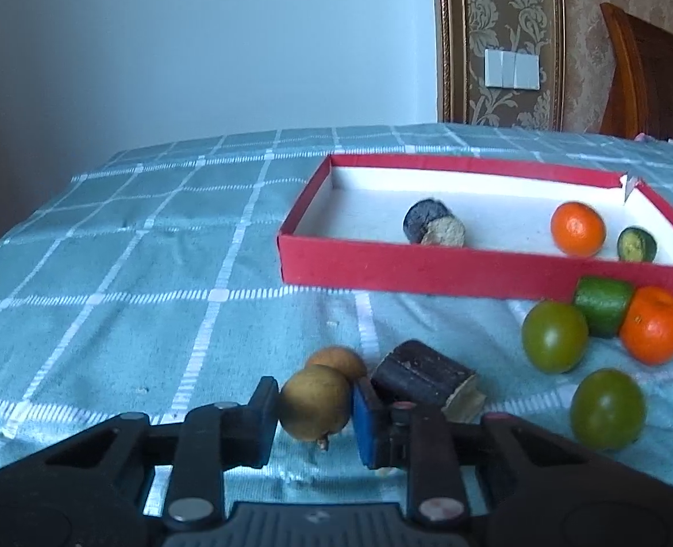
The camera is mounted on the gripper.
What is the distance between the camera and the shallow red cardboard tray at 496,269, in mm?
232

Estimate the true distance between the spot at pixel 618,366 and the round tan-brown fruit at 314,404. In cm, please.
16

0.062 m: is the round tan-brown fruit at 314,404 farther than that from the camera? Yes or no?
Yes

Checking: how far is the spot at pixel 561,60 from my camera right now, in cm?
92

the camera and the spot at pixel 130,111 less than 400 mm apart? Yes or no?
No

